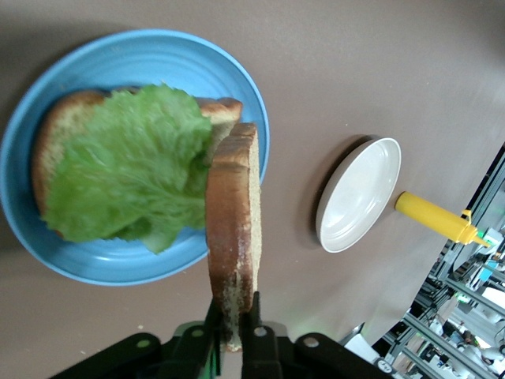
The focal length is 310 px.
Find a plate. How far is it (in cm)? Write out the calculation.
Location: (358, 189)
Edges: (326, 249), (387, 138)
Span in the image = √((387 − 326)² + (249 − 138)²) = 127 px
True span ≈ 19.5 cm
Distance = focal length × true span ÷ span in the image = 310 × 19.5 ÷ 127 = 47.6 cm
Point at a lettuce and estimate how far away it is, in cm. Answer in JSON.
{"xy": [129, 181], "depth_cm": 19.4}
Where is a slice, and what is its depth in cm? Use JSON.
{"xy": [232, 195], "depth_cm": 11.7}
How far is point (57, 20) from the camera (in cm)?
17.1
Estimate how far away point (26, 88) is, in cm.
17.5
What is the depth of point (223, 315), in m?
0.13
